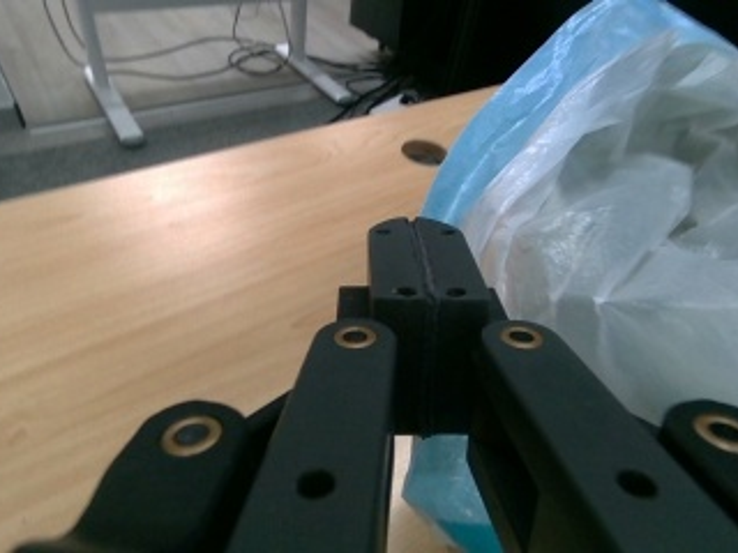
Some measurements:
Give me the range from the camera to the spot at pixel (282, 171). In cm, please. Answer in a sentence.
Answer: The spot at pixel (282, 171) appears at a camera distance of 45.2cm.
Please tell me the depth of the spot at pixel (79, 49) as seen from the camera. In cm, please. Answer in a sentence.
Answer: From the viewpoint of this photo, the spot at pixel (79, 49) is 186.8cm away.
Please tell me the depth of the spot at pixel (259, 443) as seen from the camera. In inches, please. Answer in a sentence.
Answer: In this image, the depth of the spot at pixel (259, 443) is roughly 2.6in.
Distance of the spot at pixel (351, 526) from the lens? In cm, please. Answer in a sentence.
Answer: From where the picture was taken, the spot at pixel (351, 526) is about 4.6cm away.
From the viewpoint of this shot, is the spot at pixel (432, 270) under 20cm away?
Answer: yep
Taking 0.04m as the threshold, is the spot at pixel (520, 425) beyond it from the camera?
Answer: yep
